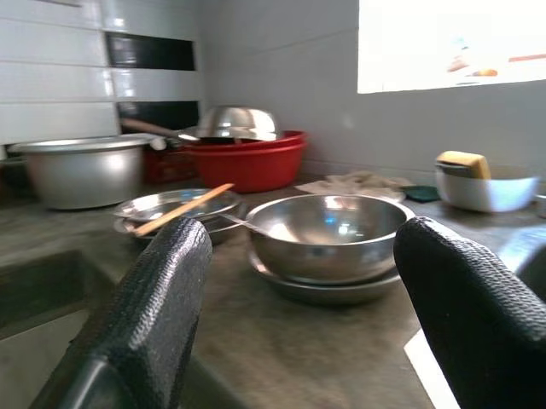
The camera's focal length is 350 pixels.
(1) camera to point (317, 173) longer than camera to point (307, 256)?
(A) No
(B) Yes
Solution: B
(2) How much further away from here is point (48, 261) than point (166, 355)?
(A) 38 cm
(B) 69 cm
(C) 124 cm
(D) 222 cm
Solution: A
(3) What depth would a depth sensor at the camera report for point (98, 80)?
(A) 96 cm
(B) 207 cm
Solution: A
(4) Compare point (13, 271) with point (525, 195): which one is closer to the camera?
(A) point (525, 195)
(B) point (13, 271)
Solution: B
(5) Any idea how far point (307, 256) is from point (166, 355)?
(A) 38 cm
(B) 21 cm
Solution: B
